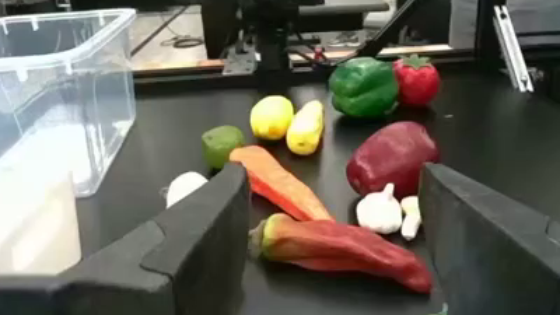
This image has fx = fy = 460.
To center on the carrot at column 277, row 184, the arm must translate left.
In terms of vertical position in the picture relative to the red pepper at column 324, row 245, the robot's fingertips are further up.
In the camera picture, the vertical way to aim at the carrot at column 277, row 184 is down.
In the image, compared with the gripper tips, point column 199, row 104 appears higher.
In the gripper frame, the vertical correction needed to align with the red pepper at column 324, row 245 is 15 centimetres down.
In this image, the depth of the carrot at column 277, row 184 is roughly 41 centimetres.
